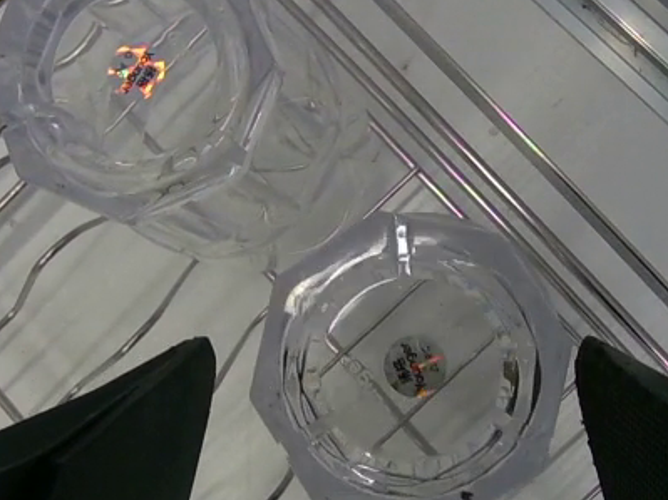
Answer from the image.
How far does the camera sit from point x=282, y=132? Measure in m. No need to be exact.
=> 0.16 meters
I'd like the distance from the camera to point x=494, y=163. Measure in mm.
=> 240 millimeters
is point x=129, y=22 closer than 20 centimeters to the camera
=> yes
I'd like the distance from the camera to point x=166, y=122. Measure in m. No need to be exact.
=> 0.15 meters
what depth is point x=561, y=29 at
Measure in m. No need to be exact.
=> 0.24 meters
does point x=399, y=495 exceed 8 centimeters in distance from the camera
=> yes
